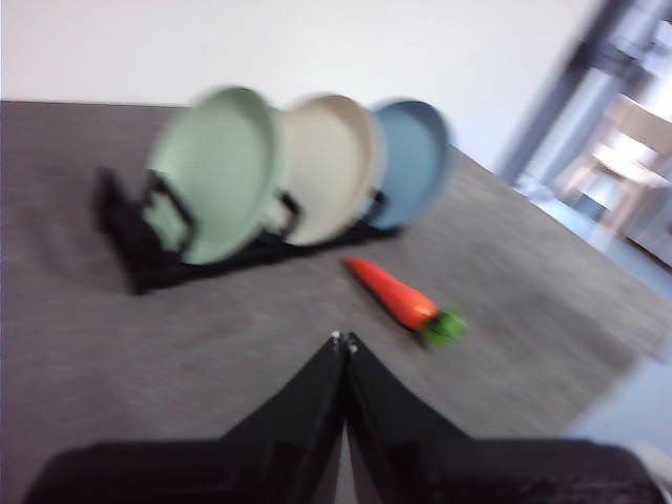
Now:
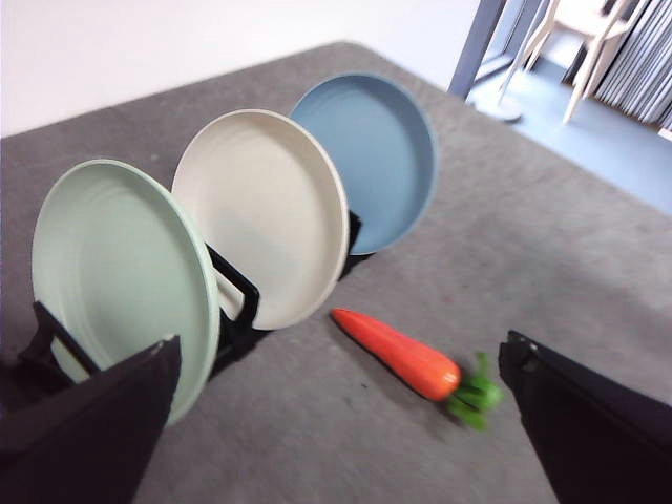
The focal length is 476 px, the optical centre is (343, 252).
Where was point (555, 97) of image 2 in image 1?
[587, 227]
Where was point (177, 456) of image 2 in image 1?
[213, 301]
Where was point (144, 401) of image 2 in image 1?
on the gripper
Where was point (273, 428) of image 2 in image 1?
[284, 306]
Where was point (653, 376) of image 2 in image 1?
[601, 377]
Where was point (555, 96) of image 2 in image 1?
[587, 227]
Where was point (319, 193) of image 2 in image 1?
[357, 153]
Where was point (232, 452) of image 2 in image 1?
[252, 309]
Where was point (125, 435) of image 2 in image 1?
on the gripper
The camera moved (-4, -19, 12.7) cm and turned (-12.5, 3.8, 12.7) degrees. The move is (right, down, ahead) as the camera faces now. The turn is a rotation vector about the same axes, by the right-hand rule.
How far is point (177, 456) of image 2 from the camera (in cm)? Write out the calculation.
Match in image 1: (213, 301)
Lens distortion: small
With the camera's turn undone = (213, 301) rotated by (12.5, -3.8, -12.7) degrees = (182, 229)
Disparity in y = 229 − 456 = -227 px
Pixels from centre = 229 − 252 = -23 px
Depth = (focal length × move down − pixels from centre × move ahead) / disparity = (476 × (-19) − (-23) × 12.7) / (-227) = (-9044 − (-292.1)) / (-227) = -8751.9 / (-227) = 38.6 cm
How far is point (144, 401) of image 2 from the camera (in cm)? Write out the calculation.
Match in image 1: it moves with the camera, so can't triangulate
Depth by eye ≈ 10.4 cm
